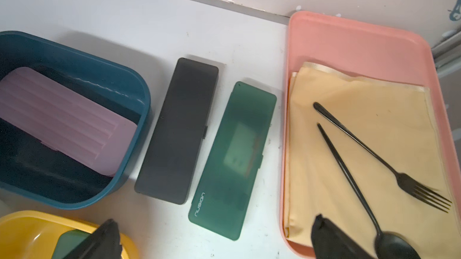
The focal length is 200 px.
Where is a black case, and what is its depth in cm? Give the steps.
Location: (176, 129)
Edges: (158, 199), (198, 61)
Apparent size = √((198 - 158)² + (199 - 61)²) = 144 px
Real size ≈ 19.4 cm
Distance from the camera = focal length · real size / apparent size = 200 · 19.4 / 144 = 26.9 cm
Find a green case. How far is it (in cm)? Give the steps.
Location: (233, 154)
Edges: (212, 230), (254, 87)
Apparent size = √((254 - 212)² + (230 - 87)²) = 149 px
Real size ≈ 19.5 cm
Distance from the camera = focal length · real size / apparent size = 200 · 19.5 / 149 = 26.2 cm
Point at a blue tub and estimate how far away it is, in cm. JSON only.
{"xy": [133, 83], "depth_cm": 27.8}
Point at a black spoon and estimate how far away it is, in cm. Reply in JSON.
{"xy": [362, 200], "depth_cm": 28.1}
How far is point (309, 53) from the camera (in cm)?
36.4
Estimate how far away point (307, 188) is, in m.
0.276
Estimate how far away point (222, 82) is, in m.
0.337
